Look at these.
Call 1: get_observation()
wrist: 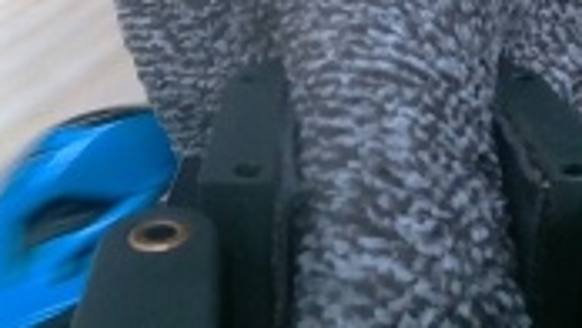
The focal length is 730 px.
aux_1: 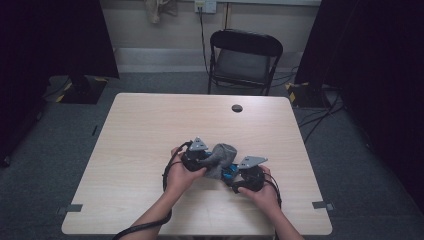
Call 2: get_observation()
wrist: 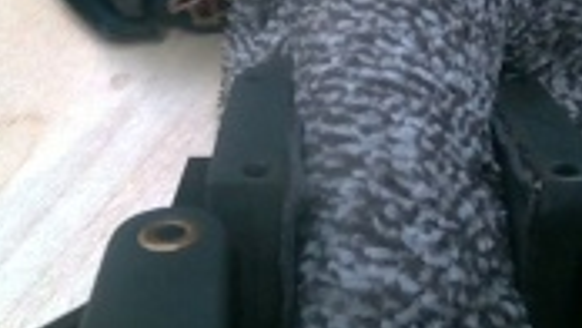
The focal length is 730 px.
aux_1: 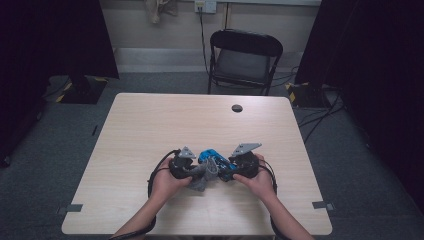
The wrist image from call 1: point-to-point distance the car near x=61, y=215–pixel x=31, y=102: 4.5 centimeters
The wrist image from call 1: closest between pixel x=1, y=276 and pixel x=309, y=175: pixel x=309, y=175
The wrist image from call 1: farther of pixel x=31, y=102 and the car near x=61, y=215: pixel x=31, y=102
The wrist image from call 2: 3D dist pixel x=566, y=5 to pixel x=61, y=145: 8.2 centimeters
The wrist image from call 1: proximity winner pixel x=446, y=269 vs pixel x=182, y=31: pixel x=446, y=269
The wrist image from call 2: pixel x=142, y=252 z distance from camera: 6.4 centimeters
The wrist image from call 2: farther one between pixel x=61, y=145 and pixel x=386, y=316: pixel x=61, y=145
